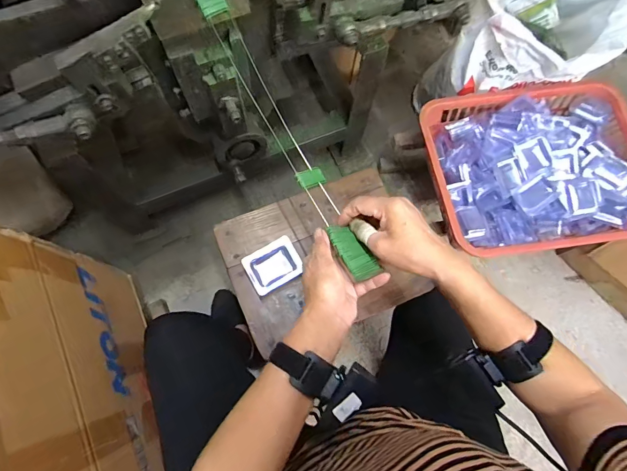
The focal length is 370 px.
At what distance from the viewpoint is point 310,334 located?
36.6 centimetres

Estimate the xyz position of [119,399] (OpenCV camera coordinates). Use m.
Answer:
(-0.296, 0.251, 0.573)

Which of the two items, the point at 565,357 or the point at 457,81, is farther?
the point at 457,81

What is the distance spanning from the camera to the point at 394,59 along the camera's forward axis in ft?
4.576

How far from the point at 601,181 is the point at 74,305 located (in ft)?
3.481

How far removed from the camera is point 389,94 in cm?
127.5

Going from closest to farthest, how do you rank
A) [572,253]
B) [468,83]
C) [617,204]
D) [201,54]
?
[201,54]
[617,204]
[468,83]
[572,253]

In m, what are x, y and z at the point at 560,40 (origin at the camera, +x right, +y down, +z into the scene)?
(0.662, -0.524, 1.003)

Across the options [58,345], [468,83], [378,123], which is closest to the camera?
[58,345]

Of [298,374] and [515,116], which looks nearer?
[298,374]

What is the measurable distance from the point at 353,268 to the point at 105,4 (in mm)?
491

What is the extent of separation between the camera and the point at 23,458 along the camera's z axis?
35.9cm

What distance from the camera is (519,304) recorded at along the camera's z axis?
3.782 ft

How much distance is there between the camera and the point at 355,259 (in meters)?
0.433

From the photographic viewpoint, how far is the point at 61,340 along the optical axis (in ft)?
1.623

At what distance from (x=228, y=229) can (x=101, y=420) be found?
0.330m

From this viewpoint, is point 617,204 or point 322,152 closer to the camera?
point 617,204

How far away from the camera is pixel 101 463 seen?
467 millimetres

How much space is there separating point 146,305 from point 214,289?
0.190 meters

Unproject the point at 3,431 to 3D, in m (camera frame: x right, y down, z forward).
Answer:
(-0.290, 0.183, 0.351)

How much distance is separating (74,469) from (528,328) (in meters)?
0.516

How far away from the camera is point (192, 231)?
1.106 m

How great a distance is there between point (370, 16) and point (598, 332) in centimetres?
112.2
